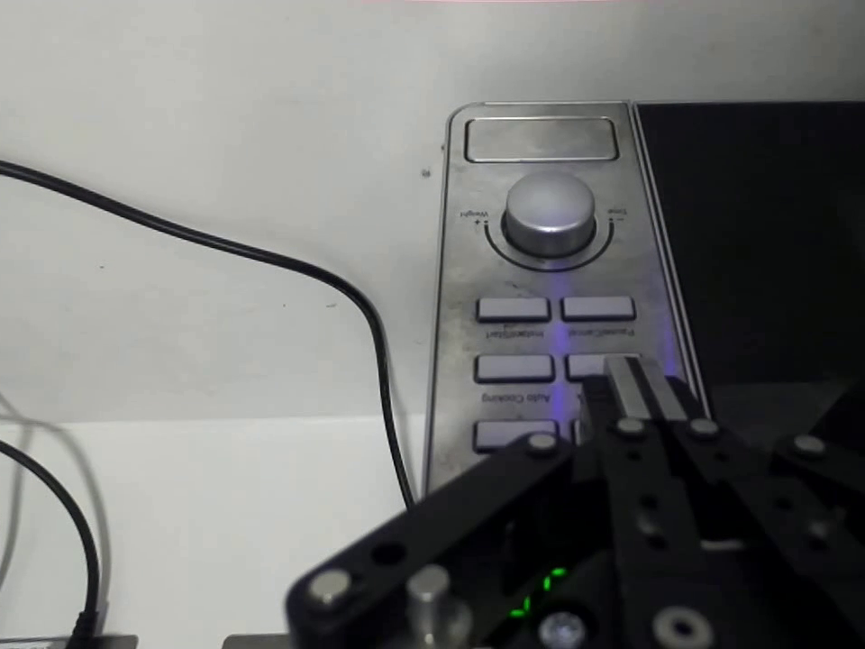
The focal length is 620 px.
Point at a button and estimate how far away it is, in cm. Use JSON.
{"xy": [517, 368], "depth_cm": 18.1}
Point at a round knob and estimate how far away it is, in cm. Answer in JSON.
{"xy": [550, 222], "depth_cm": 20.4}
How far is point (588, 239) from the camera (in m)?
0.213
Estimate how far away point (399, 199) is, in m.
0.321
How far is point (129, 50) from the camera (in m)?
0.253
